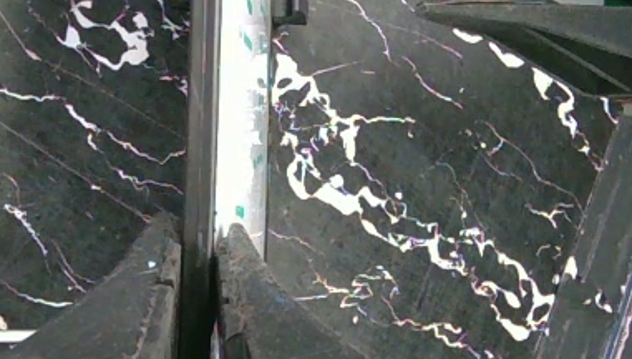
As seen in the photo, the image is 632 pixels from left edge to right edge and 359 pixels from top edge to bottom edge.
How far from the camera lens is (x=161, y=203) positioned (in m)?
0.326

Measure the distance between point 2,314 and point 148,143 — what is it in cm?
9.8

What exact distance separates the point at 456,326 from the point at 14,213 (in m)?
0.263

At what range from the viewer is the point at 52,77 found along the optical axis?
0.971 feet

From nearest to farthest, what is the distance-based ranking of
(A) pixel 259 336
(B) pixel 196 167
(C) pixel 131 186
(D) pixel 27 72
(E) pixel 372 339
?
(A) pixel 259 336
(B) pixel 196 167
(D) pixel 27 72
(C) pixel 131 186
(E) pixel 372 339

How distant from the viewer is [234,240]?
12.4 cm

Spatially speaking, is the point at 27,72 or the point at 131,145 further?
the point at 131,145

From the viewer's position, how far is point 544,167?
48.2 cm

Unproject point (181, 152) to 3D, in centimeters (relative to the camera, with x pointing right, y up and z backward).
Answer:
(-6.4, 1.3, -33.2)

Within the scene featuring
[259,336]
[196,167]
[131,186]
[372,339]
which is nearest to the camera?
[259,336]

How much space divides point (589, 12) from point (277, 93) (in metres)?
0.162

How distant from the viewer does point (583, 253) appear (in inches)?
19.87

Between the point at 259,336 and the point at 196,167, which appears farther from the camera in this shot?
the point at 196,167

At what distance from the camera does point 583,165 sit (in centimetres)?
50.5

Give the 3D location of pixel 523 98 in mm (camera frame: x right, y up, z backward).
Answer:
(128, 51, -472)

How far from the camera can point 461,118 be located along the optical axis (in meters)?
0.440

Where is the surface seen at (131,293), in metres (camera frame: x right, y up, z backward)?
(-0.025, -0.016, -0.096)

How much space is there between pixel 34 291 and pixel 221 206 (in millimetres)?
193

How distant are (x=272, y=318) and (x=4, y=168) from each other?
0.757ft

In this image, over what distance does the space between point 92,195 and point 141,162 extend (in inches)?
1.10

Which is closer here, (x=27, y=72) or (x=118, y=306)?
(x=118, y=306)

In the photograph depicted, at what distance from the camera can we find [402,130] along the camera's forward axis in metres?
0.413

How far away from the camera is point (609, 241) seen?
0.521 meters
